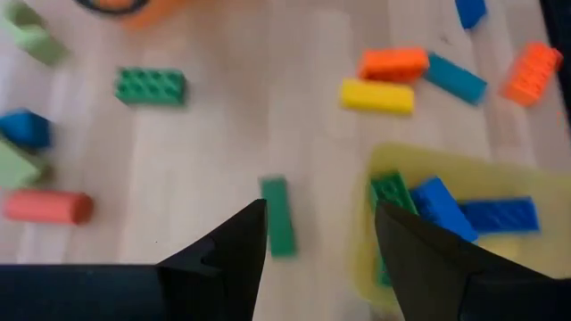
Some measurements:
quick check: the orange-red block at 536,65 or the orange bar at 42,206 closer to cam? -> orange bar
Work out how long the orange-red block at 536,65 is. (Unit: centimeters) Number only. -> 7
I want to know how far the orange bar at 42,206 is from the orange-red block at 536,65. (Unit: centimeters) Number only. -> 51
